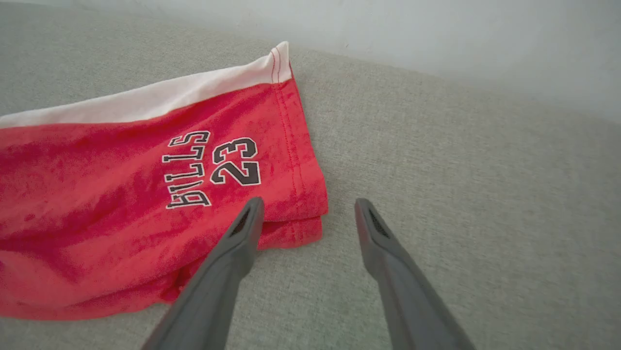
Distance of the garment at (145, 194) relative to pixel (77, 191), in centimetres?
5.3
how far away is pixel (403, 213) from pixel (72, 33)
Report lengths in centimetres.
43.8
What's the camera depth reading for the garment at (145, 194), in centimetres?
16.6
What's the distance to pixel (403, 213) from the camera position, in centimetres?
15.2
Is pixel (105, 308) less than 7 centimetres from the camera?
No.
